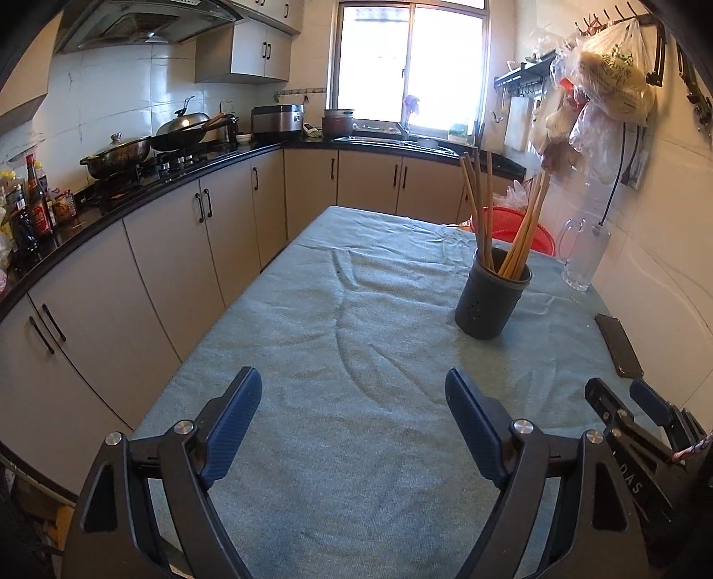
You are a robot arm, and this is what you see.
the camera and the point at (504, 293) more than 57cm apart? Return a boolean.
false
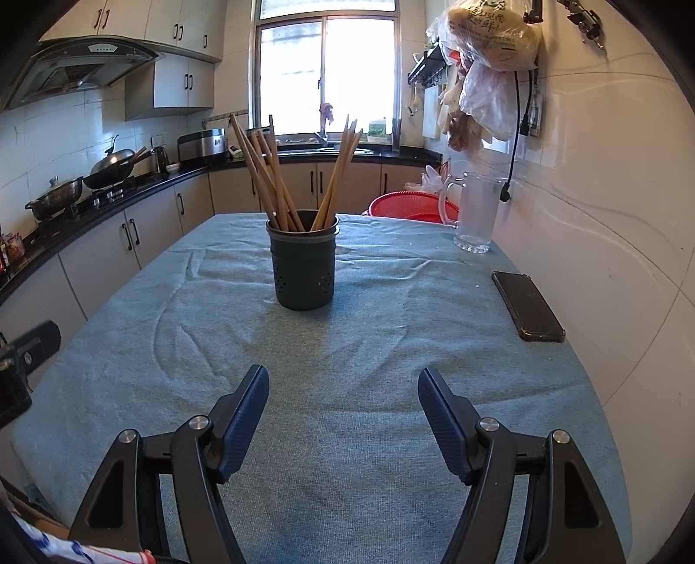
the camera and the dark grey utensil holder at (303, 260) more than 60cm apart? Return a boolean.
false
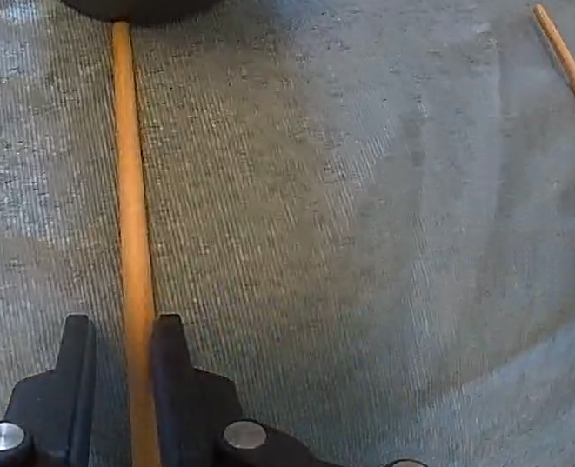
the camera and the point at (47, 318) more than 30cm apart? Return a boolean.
false
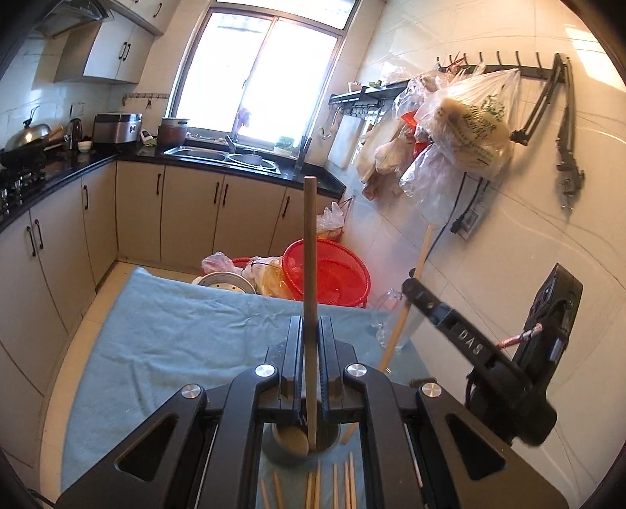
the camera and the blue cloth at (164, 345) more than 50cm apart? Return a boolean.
false
